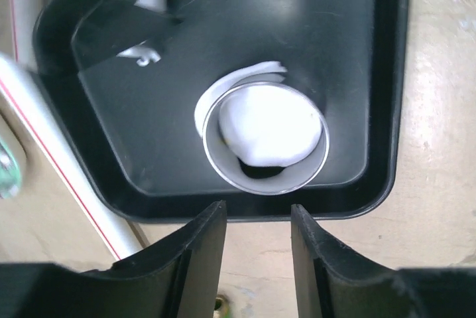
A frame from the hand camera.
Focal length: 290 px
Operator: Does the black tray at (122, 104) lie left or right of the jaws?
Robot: Left.
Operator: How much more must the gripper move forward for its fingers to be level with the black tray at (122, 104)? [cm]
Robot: Approximately 9.8cm.
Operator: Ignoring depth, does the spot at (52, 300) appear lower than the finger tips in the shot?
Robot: Yes.
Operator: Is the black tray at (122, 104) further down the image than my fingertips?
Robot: No.
